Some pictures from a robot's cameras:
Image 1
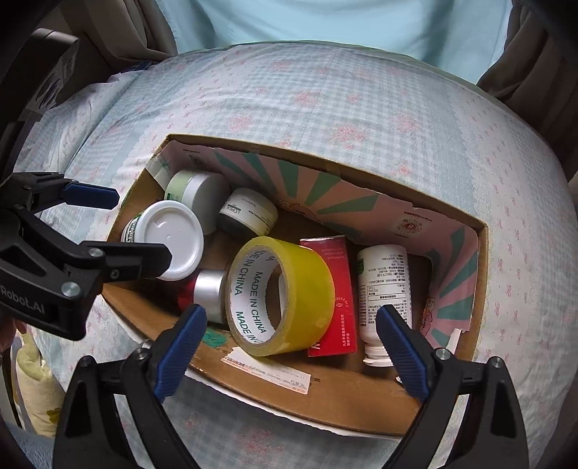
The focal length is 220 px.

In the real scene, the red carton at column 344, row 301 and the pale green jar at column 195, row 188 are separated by 167 mm, point to point.
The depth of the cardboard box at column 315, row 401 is 119 mm.
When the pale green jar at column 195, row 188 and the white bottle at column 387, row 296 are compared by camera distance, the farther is the pale green jar.
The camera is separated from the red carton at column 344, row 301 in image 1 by 174 mm.
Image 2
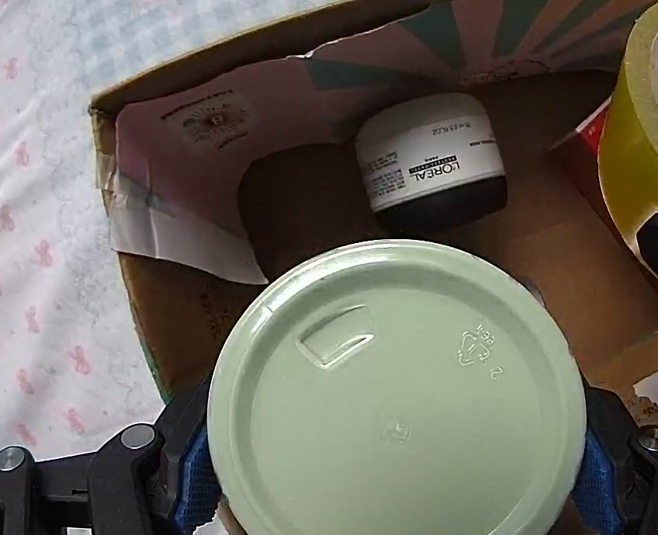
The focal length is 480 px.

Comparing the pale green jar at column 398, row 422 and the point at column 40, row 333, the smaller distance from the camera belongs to the pale green jar at column 398, row 422.
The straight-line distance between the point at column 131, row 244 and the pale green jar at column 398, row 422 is 89 mm.
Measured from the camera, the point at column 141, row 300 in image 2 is 126 mm away.
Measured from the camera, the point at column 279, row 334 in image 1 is 140 mm away.
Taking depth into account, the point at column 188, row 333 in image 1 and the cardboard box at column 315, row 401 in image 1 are 94 mm apart.
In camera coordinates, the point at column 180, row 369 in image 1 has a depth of 74 mm.
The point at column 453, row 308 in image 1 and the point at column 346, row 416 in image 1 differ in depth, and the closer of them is the point at column 346, row 416 in image 1.
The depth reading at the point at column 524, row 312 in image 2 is 77 mm.
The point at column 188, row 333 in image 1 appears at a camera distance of 86 mm.
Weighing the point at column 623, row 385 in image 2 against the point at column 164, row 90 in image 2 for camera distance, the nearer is the point at column 164, row 90 in image 2.
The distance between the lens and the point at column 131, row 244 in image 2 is 128 mm.
